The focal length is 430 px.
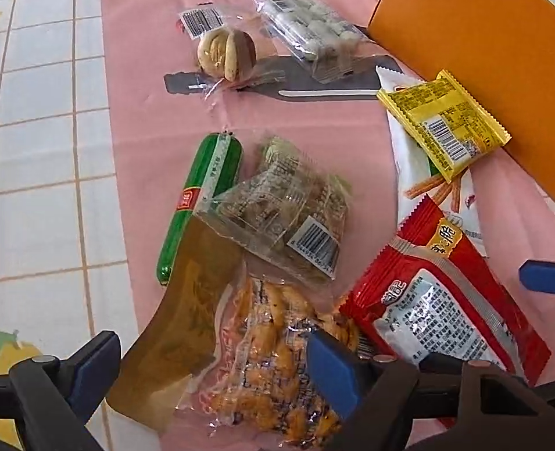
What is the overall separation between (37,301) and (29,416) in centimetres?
12.1

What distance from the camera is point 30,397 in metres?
0.072

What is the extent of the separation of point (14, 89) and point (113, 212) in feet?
0.372

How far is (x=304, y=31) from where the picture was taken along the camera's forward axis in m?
0.283

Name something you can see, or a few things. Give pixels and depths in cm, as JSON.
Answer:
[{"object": "wrapped round cake", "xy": [226, 50], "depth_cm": 23.3}, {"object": "green sausage", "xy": [200, 204], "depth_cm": 17.7}, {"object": "pink mat", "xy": [154, 22], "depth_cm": 27.4}, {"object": "open orange box", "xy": [519, 58], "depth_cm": 24.9}]

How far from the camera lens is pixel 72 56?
9.59 inches

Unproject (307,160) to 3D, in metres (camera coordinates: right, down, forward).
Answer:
(0.014, -0.030, 0.203)

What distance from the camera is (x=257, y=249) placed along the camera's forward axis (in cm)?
17.8

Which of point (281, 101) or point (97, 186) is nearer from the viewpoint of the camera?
point (97, 186)

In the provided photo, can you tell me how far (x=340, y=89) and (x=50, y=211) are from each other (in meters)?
0.196

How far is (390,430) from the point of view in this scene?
0.073 metres

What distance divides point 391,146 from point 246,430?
0.187 metres

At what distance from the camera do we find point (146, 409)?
0.508 feet

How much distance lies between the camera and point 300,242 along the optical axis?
0.185 metres

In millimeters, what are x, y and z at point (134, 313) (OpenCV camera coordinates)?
(-62, 39, 181)

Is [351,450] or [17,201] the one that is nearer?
[351,450]

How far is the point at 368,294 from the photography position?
191mm

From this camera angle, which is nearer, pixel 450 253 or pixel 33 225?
pixel 33 225
